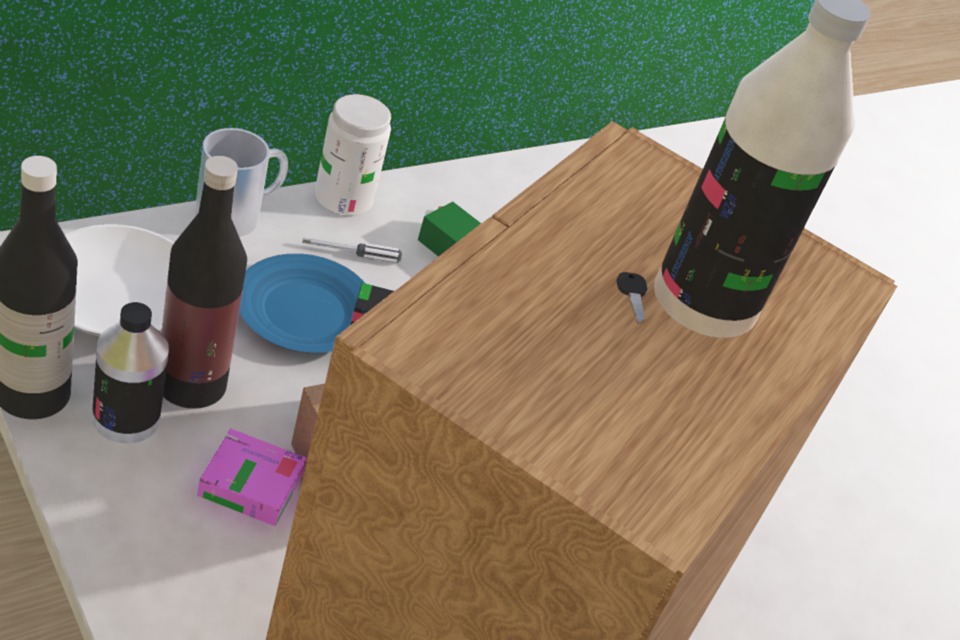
The depth of the spot at pixel (344, 111) is 171 centimetres.
The depth of the bottle @ (129, 377) exceeds that of the key @ (634, 291) by 50 centimetres.
The distance between the lens and the screwdriver @ (362, 250) is 172 centimetres.
Seen from the camera, the spot at pixel (351, 174) lies at a depth of 173 centimetres.
Between the spot at pixel (663, 455) and the spot at pixel (117, 207), the object deeper in the scene is the spot at pixel (117, 207).
In this image, the depth of the spot at pixel (256, 490) is roughly 141 centimetres.
